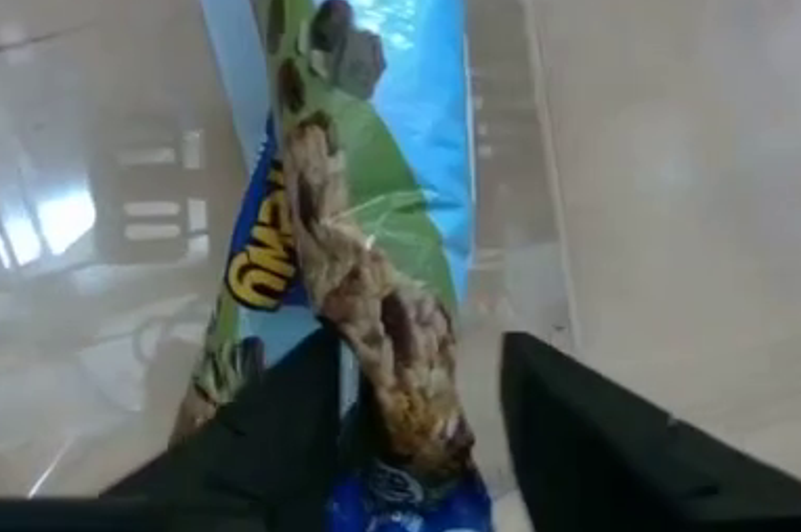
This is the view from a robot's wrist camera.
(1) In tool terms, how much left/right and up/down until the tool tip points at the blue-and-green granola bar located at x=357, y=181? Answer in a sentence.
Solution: The move is 0.012 meters left and 0.033 meters up.
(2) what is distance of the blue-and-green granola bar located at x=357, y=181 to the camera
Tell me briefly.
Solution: Around 0.089 meters.
